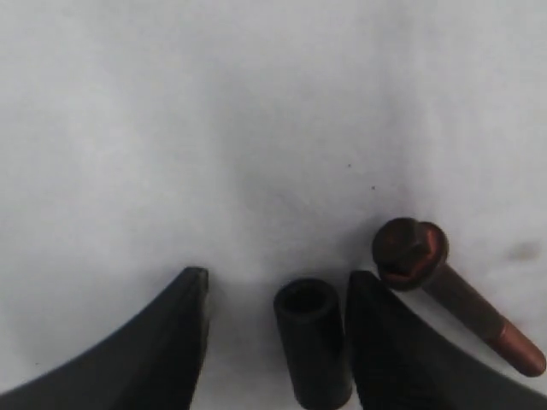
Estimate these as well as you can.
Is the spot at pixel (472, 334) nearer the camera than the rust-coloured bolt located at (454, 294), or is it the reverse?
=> The rust-coloured bolt located at (454, 294).
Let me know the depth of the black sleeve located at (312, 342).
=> 4.5 in.
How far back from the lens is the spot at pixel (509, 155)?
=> 4.6 in.
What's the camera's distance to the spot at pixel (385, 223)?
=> 4.8 in.
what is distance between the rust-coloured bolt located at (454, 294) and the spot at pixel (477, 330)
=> 0.7 in.
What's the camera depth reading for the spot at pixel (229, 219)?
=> 4.7 in.
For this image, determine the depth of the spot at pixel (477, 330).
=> 4.9 in.
